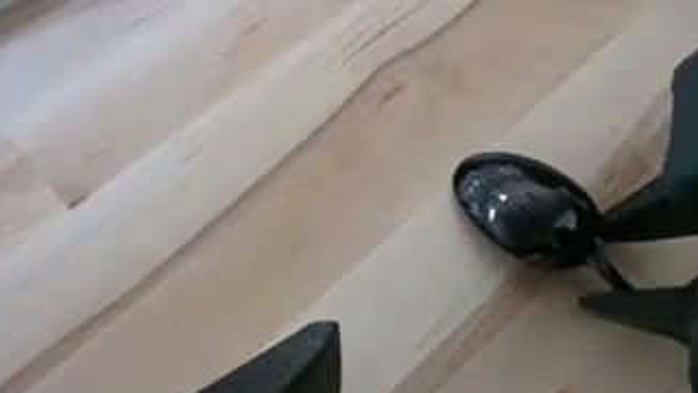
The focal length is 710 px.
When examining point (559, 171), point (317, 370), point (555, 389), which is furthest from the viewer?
point (559, 171)

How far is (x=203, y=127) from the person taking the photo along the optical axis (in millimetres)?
293

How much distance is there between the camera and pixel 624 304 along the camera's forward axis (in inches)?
9.52

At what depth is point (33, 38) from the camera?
0.305 meters

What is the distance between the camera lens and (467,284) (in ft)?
0.893

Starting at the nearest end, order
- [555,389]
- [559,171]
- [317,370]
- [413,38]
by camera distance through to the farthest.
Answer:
[317,370] < [555,389] < [559,171] < [413,38]

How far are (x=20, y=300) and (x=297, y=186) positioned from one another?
10.6 centimetres

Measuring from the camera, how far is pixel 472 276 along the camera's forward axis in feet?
0.898

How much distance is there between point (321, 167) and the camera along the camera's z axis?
0.946 ft

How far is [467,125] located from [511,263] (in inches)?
2.44

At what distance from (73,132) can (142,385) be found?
102mm

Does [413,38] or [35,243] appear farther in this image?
[413,38]

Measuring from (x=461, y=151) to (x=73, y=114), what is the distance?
15.3cm

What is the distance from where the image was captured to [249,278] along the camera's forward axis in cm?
27.2

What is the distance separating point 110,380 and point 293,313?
6.6cm

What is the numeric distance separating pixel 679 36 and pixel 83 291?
27.6 cm

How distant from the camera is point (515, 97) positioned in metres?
0.302

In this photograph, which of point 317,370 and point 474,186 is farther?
point 474,186

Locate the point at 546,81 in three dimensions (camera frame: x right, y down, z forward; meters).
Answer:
(0.087, -0.051, 0.305)

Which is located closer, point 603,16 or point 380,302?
point 380,302

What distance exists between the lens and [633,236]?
261 mm

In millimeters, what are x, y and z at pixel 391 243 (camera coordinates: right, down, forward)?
(17, 18, 278)

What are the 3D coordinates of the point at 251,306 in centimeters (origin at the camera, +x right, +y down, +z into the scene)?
(-3.5, 4.1, 26.8)
